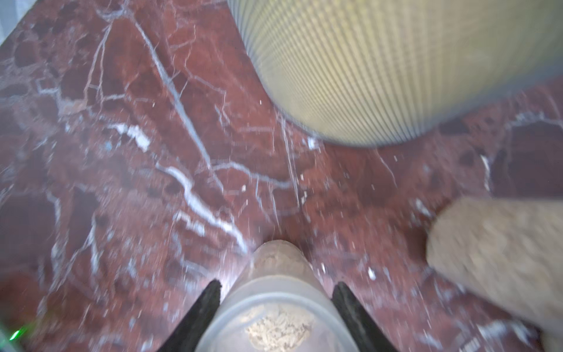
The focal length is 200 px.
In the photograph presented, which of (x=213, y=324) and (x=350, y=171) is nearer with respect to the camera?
(x=213, y=324)

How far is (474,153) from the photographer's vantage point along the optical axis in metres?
0.179

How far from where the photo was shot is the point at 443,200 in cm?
17.8

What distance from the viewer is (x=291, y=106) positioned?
0.163 meters

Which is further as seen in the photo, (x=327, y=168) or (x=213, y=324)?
(x=327, y=168)

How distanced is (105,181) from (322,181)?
0.229 m

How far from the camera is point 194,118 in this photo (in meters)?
0.209

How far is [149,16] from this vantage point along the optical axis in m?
0.226

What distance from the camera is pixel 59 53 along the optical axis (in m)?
0.234

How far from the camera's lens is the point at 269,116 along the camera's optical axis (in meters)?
0.201

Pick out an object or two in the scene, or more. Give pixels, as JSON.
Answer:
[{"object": "slim jar", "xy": [274, 304]}]

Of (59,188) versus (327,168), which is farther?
(59,188)

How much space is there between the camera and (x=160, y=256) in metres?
0.199

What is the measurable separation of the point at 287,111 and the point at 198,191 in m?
0.114

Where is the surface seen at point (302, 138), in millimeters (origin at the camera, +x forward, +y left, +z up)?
(196, -27, 36)

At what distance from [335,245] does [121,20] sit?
0.331m

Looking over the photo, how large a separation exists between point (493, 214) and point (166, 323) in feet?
0.908

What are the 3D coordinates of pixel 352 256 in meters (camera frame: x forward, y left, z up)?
(0.181, -0.071, -0.068)
